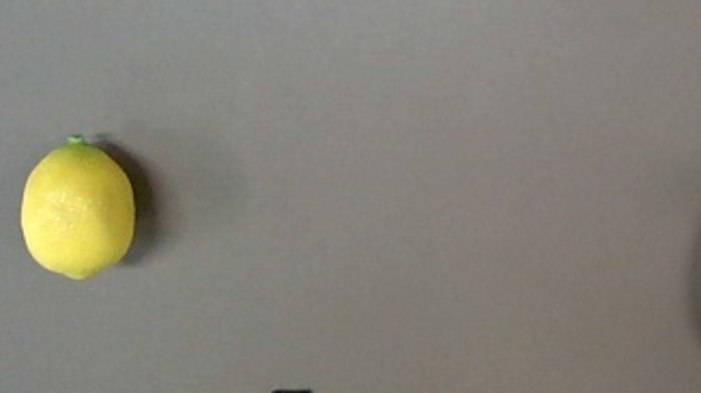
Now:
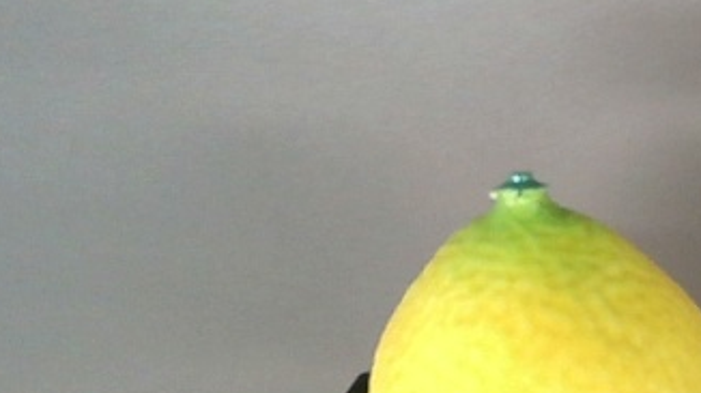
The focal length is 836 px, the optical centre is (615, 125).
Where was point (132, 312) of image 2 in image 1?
[189, 80]
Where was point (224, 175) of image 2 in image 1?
out of view
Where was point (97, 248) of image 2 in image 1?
[167, 44]
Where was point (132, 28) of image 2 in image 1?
out of view
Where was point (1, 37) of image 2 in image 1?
out of view
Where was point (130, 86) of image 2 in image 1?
out of view
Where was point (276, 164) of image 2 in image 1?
out of view
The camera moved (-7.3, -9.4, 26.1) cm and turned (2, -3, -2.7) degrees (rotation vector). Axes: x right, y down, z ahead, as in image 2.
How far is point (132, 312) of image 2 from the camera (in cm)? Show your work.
Same point in image 1: (189, 80)
Lens distortion: small
Corrected for the turn = (189, 80) rotated by (-2, 3, 2.7) degrees = (245, 91)
Parallax in y = 91 - 312 = -221 px
Pixels from centre = 91 - 125 = -34 px
Depth = (focal length * move down - pixels from centre * move ahead) / parallax = (836 * (-9.4) - (-34) * 26.1) / (-221) = (-7858.4 - (-887.4)) / (-221) = -6971 / (-221) = 31.5 cm
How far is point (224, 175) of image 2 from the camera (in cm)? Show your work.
Same point in image 1: out of view, so can't triangulate
Depth by eye ≈ 30.1 cm
